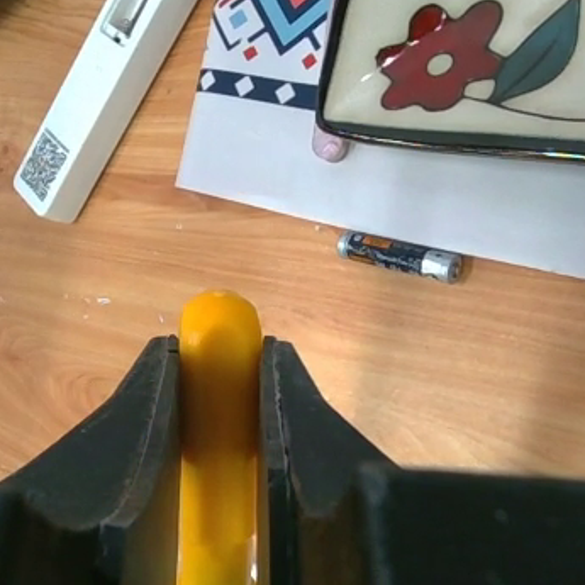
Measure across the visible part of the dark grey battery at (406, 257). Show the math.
Actual span ≈ 4.3 cm
Endpoints: (337, 243), (460, 269)
Span in pixels = √((460 - 337)² + (269 - 243)²) = 126 px
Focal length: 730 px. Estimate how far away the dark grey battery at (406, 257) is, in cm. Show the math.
Distance from the camera = focal length · actual span / span in pixels = 730 · 4.3 / 126 = 24.9 cm
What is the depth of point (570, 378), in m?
0.208
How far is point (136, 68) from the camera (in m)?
0.329
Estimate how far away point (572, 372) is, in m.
0.209
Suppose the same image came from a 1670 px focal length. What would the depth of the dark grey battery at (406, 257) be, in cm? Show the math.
Distance from the camera = focal length · actual span / span in pixels = 1670 · 4.3 / 126 = 57.0 cm
